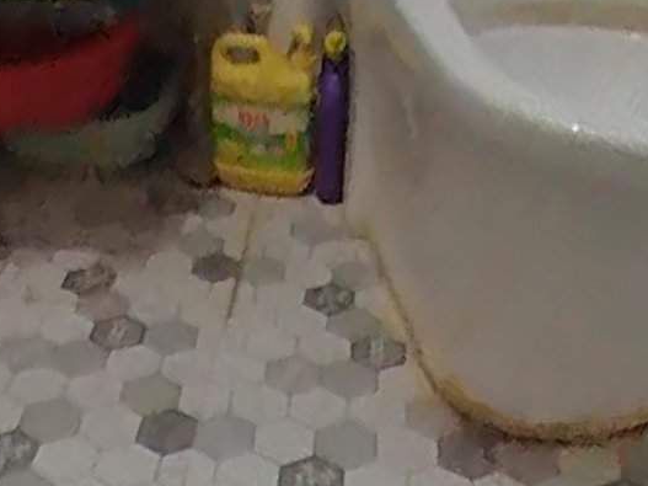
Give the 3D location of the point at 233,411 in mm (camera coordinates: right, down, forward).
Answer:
(-97, 179, 968)

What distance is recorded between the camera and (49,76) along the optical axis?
136.5 centimetres

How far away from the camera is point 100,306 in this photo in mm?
1125

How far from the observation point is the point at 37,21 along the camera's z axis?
3.245 feet

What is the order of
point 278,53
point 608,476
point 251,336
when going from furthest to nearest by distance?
1. point 278,53
2. point 251,336
3. point 608,476

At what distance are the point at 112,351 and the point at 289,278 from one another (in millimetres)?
259

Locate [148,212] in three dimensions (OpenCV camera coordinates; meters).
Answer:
(-0.251, -0.044, 1.300)

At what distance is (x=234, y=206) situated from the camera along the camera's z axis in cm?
131.9

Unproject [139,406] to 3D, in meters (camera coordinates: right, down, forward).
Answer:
(-0.199, 0.176, 0.980)

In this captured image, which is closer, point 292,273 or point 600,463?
point 600,463

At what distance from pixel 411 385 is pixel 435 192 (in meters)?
0.214

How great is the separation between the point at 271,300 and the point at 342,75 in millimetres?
327

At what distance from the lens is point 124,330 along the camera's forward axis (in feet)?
3.529

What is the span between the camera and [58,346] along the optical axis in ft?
3.417

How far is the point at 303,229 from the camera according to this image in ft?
4.210

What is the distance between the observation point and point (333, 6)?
4.064 feet

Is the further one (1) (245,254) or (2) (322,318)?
(1) (245,254)

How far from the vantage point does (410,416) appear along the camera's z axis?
96.6cm

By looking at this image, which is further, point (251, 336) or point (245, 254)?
point (245, 254)

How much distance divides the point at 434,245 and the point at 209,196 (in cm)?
40.2

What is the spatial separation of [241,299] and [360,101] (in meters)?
0.306

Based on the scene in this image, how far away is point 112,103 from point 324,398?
2.049 feet

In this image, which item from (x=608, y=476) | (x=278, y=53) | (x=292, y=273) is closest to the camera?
(x=608, y=476)
